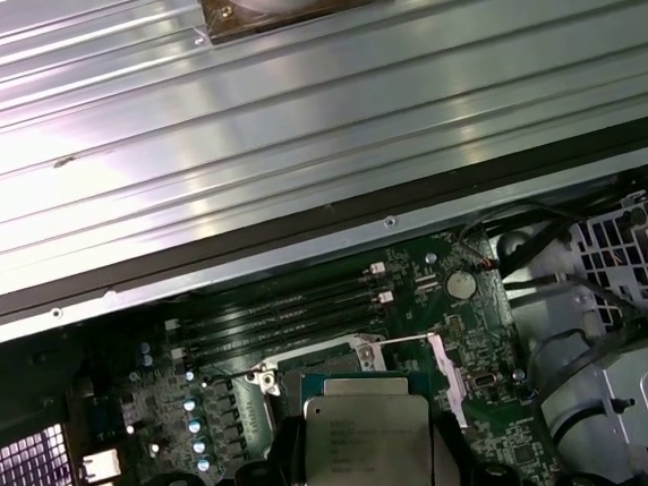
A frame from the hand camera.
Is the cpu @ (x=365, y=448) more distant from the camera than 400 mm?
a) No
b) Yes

a) No

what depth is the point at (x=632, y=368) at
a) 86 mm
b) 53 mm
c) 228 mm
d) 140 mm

c) 228 mm

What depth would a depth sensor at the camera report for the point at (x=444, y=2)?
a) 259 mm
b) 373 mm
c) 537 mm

b) 373 mm

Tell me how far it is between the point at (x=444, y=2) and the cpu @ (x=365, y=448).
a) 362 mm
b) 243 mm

a) 362 mm

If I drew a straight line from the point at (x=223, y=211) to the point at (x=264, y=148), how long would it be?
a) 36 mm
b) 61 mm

b) 61 mm

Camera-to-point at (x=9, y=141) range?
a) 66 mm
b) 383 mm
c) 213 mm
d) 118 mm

b) 383 mm

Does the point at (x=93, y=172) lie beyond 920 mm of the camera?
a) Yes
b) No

b) No

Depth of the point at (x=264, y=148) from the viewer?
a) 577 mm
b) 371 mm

b) 371 mm

